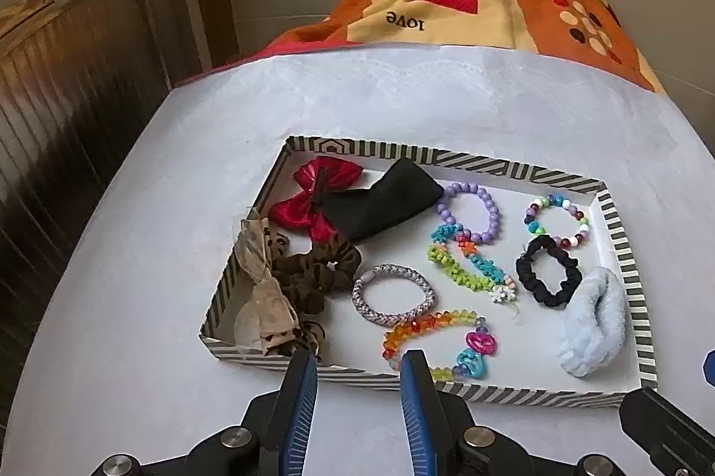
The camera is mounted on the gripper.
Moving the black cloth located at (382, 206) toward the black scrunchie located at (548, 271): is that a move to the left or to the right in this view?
Right
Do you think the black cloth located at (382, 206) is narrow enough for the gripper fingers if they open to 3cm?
No
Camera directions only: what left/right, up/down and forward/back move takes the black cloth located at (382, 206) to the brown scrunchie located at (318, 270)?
Left by 5.0cm, down by 5.2cm, back by 2.1cm
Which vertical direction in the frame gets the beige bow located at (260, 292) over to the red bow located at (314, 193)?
Up
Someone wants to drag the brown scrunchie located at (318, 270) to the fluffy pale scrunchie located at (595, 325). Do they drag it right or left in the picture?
Right
